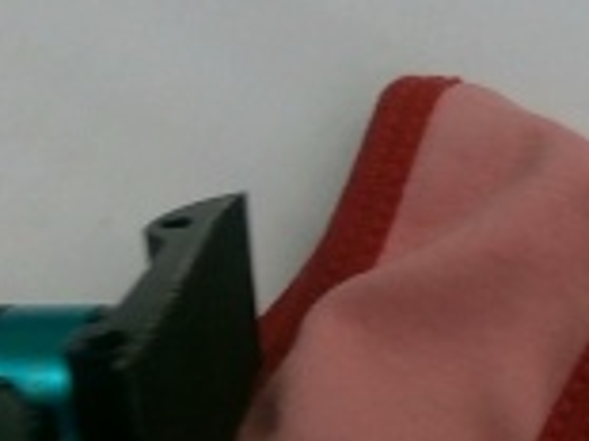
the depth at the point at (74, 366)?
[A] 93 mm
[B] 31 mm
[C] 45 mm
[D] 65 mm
D
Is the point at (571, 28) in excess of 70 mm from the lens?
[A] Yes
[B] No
A
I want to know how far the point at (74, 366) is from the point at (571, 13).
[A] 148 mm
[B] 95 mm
B
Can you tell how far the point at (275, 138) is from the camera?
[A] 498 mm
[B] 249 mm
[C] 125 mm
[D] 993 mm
C
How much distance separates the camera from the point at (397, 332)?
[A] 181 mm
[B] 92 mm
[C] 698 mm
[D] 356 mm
B
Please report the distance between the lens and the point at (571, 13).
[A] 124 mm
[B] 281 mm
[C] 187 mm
A
